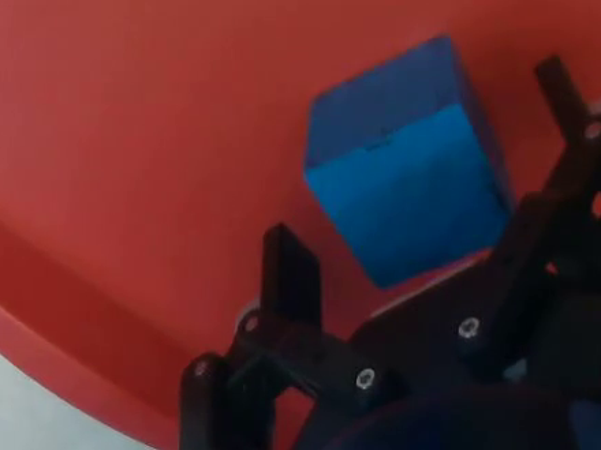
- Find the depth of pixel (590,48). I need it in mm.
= 267
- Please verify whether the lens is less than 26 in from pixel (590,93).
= Yes
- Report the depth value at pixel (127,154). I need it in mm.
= 296
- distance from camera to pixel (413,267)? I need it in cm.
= 24.9
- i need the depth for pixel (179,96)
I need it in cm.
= 28.2
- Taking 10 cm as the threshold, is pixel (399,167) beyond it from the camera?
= Yes
